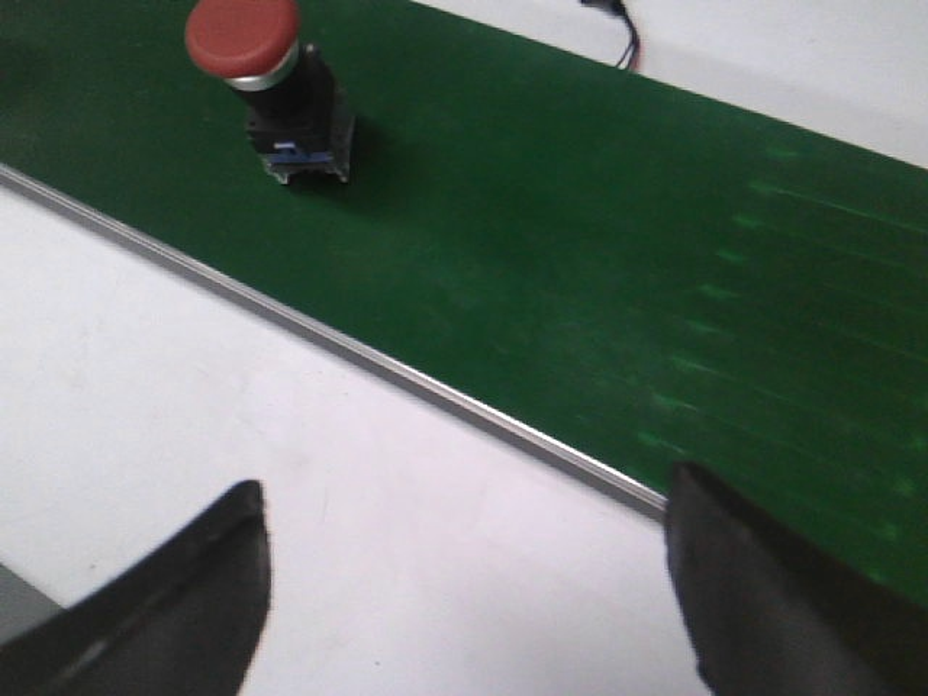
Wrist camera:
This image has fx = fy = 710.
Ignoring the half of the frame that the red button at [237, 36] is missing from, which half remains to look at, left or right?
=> left
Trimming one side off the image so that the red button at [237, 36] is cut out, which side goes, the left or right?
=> left
